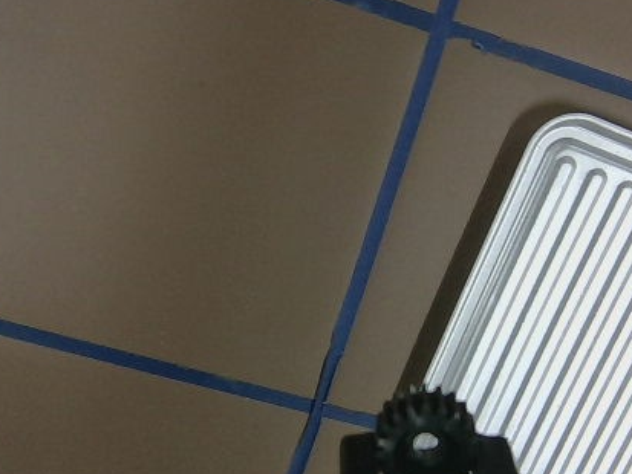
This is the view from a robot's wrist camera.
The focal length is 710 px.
What distance separates point (37,11) from the camera, in centimetres? Digits only.
37.8
Can you estimate how far point (459,289) is from point (141,173), in centimetres? Digits only.
19.4
So how far away from us is point (141,173) in this picture, in centimetres? Digits only.
40.1
I want to know how far point (115,94) is from the camera. [centimetres] Digits only.
38.9
What is the distance between point (233,149) and point (37,11), measured point to point, in centimetres? Digits only.
12.2
So how far away from us is point (326,222) in this picture, in centimetres? Digits only.
40.6
